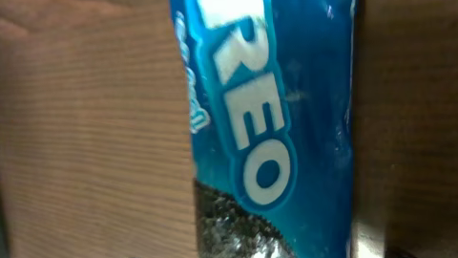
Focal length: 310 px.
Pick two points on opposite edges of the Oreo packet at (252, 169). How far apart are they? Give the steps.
Physical size: about 4.4 cm
Edge pixels: (196, 169), (352, 169)
Size in pixels = 352 - 196 = 156 px
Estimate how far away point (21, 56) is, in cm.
17.0
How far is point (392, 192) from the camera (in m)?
0.09
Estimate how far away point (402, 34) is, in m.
0.08
